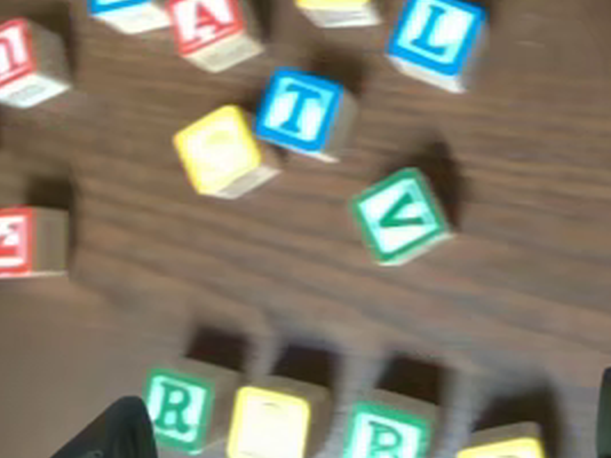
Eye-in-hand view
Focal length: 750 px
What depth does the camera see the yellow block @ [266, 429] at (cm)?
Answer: Approximately 29.6 cm
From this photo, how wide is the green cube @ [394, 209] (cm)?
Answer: Approximately 3.1 cm
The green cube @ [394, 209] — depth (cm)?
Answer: Approximately 29.4 cm
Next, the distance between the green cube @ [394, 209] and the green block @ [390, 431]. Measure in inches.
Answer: Approximately 3.3 in
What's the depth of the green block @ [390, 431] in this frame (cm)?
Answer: Approximately 28.3 cm
